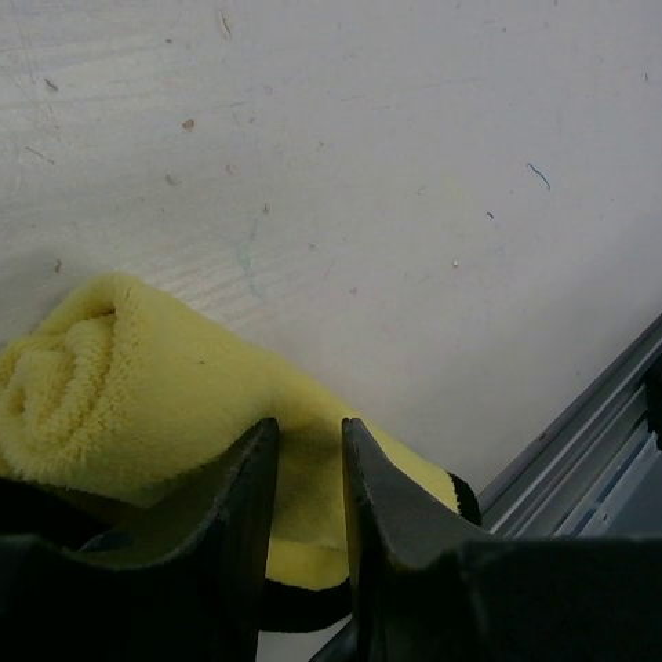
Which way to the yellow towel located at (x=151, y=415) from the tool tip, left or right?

left

